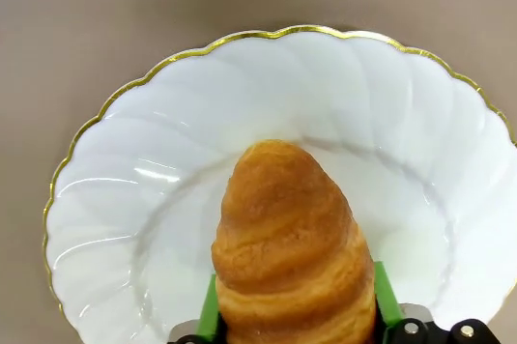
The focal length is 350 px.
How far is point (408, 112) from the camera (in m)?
0.106
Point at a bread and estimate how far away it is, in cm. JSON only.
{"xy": [292, 257], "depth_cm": 10.3}
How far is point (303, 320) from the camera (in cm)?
10.2
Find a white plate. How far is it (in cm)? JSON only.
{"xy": [422, 157], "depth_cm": 11.6}
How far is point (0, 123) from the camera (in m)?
0.109
